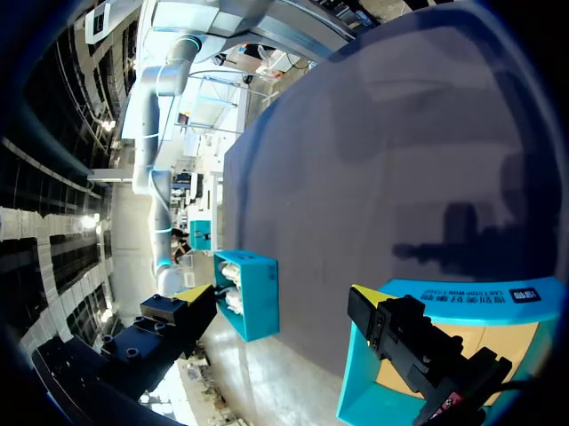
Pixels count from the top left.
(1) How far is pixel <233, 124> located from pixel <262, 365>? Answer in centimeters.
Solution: 425.0
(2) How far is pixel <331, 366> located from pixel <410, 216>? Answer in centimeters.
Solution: 46.2
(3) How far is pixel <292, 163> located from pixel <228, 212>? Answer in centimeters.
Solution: 63.4
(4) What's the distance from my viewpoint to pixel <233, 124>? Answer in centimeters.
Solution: 302.6
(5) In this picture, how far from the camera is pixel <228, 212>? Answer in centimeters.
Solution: 109.4
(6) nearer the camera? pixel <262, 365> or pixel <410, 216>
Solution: pixel <410, 216>
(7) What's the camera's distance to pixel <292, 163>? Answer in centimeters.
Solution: 58.6
